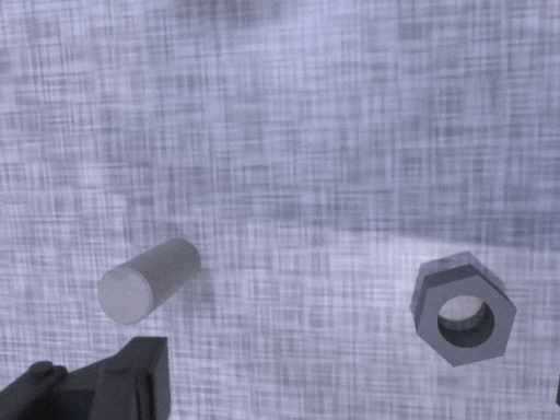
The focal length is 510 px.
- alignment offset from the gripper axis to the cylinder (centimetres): left by 6.5, up by 0.3
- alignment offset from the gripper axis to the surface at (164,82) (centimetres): left by 6.7, up by 7.0
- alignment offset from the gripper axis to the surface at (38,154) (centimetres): left by 12.7, up by 3.8
